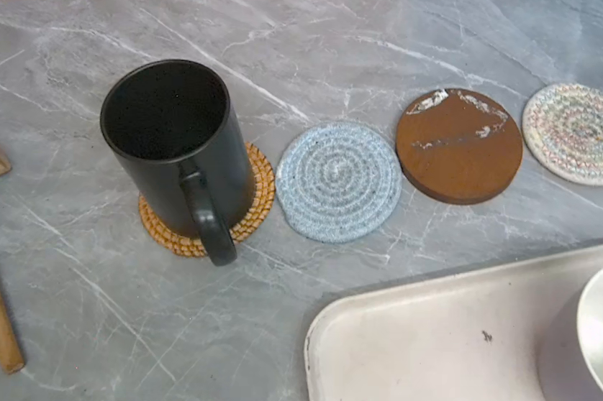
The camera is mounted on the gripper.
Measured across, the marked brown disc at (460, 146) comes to 0.107 m.
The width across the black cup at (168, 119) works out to 0.074 m.
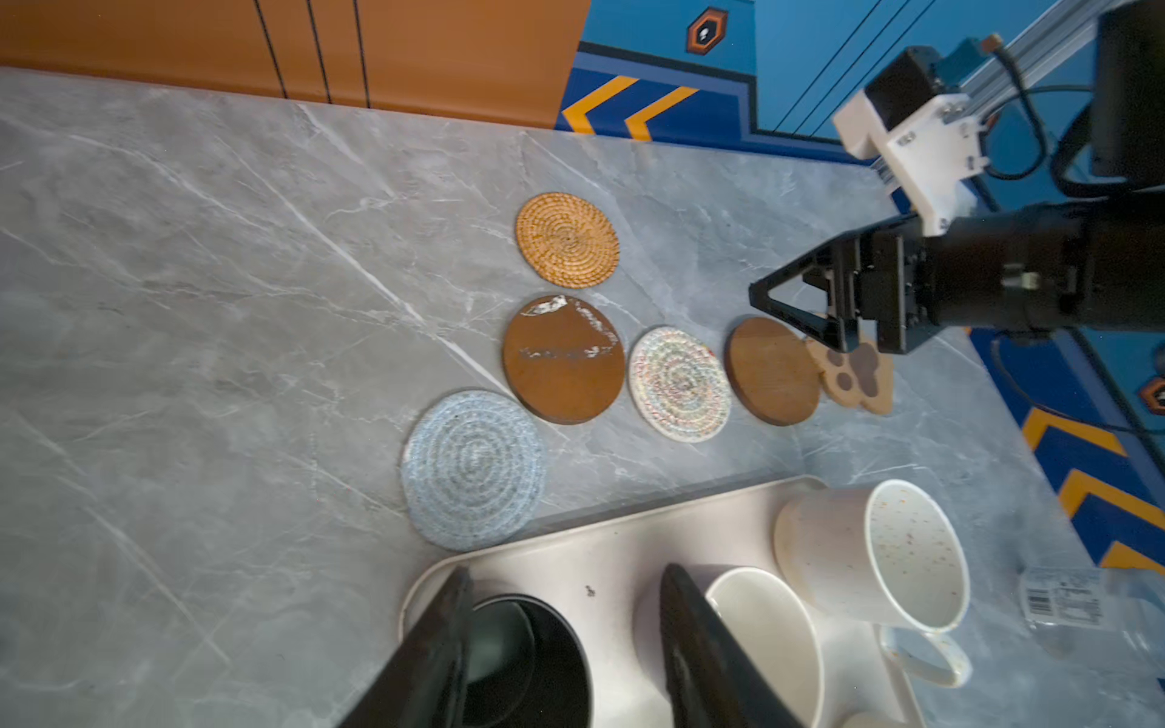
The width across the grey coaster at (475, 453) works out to 0.103 m.
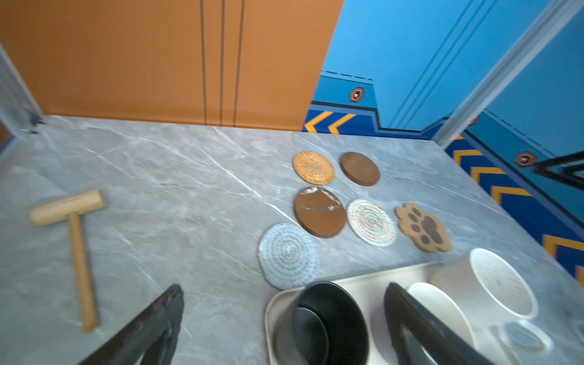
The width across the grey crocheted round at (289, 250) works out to 0.103 m.
